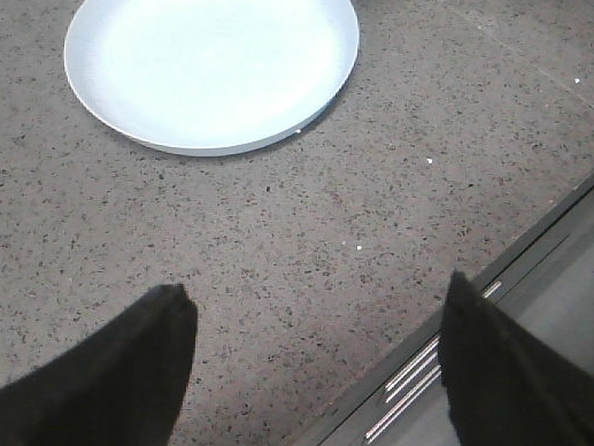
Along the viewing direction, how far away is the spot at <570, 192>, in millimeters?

315

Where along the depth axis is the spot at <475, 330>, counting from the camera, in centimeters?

10.2

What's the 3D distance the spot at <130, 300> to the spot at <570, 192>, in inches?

9.7

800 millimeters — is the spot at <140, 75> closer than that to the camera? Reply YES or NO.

YES.

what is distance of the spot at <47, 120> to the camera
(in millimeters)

351

